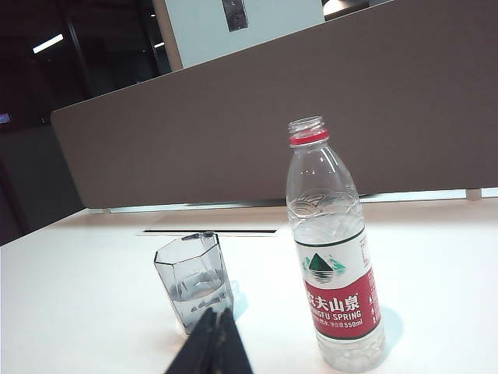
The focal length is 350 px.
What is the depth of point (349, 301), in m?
0.297
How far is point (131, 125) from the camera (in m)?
0.919
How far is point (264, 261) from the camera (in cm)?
56.6
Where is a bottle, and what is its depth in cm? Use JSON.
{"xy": [324, 208], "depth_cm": 28.2}
